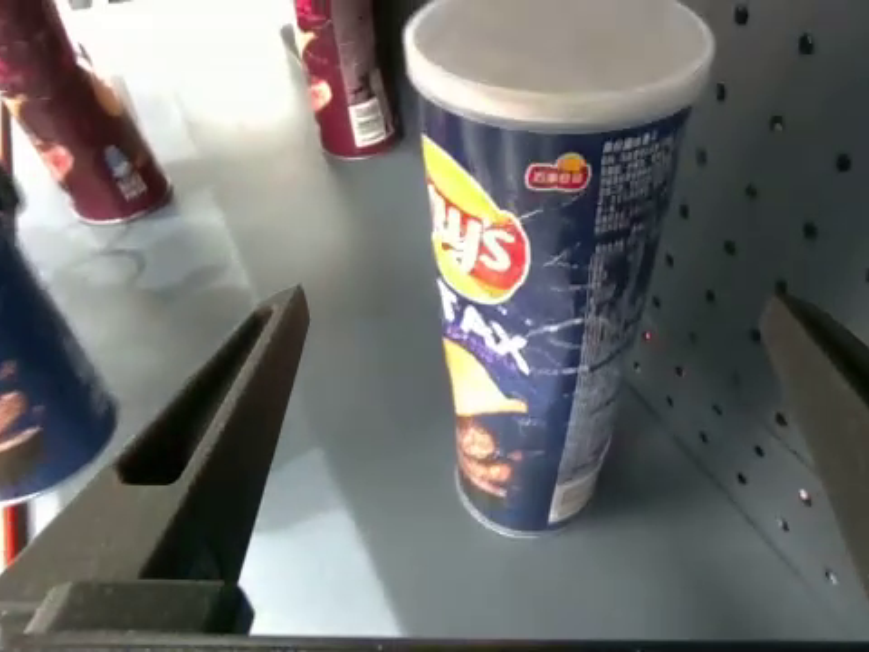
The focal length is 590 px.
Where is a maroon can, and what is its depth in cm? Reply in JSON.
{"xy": [361, 134], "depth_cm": 43.5}
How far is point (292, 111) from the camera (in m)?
0.50
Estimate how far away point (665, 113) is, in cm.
12.2
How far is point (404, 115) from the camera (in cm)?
45.3
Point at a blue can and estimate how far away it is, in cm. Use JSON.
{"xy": [554, 111], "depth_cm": 11.7}
